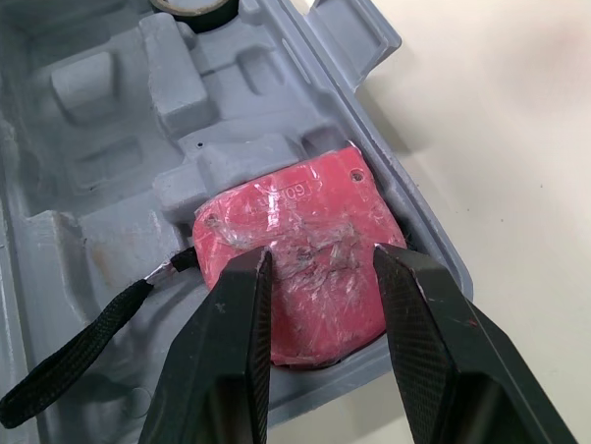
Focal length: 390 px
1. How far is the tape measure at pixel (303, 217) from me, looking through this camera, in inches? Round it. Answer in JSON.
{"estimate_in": 4}
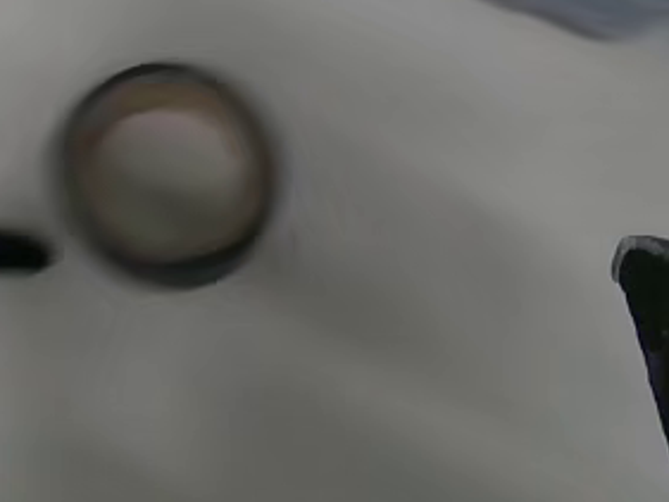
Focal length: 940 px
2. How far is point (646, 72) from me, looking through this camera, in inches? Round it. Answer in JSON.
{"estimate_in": 8}
